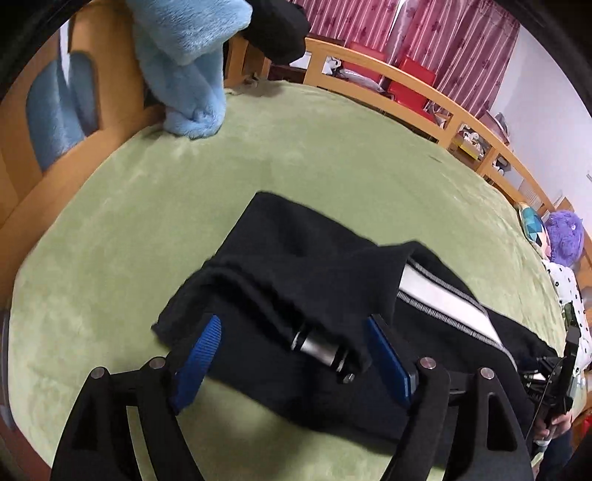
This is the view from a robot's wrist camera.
Straight-line distance, the green bed cover @ (259, 155) to the spot at (329, 384)? Report lengths in millimeters. approx. 359 mm
For this image, is the green bed cover @ (259, 155) less than 200 mm away from the camera? Return a boolean. false
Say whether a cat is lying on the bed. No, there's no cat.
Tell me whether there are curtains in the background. Yes, patterned curtains hang at the back of the room.
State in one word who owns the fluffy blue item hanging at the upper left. Unknown
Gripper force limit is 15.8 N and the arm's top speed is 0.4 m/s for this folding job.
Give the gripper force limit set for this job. 15.8 N
